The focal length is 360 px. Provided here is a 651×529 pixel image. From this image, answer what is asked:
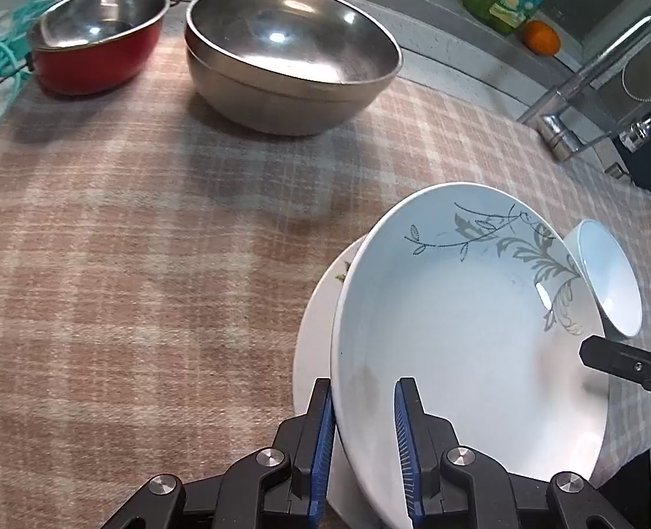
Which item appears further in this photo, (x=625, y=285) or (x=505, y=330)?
(x=625, y=285)

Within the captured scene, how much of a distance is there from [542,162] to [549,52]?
270mm

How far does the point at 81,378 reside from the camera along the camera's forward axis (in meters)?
0.137

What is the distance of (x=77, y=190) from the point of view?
17.3 cm

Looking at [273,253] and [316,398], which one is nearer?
[316,398]

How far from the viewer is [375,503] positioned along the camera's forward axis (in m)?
0.093

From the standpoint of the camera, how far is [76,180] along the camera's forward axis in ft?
0.574

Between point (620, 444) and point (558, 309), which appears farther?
point (620, 444)

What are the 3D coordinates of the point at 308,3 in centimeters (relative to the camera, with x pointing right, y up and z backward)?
(-2.0, 20.6, -22.8)

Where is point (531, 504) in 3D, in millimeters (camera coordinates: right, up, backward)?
(46, -54, -57)

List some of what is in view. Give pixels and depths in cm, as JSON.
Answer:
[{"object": "leaf-patterned plate", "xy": [465, 328], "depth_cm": 16.4}, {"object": "white bowl", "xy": [609, 281], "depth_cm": 25.9}]

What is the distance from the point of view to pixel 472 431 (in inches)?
5.67

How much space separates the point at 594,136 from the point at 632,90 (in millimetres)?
156

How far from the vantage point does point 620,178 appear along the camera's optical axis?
476mm

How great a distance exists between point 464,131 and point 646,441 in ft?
1.404

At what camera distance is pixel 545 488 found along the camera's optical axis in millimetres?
61

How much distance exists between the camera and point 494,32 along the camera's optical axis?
0.415m

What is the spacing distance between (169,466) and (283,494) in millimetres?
101
